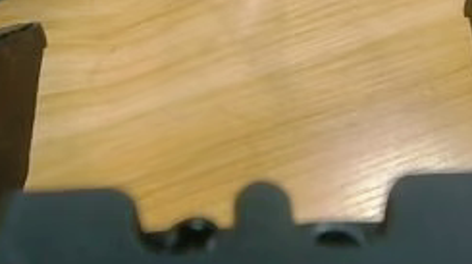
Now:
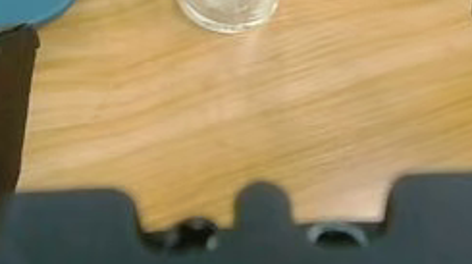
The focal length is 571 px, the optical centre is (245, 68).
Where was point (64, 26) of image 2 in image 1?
out of view
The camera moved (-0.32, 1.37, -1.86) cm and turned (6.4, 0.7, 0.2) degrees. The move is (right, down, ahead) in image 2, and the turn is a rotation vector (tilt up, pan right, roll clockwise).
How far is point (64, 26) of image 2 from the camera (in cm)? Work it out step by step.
Same point in image 1: out of view, so can't triangulate
Estimated depth ≈ 32.7 cm
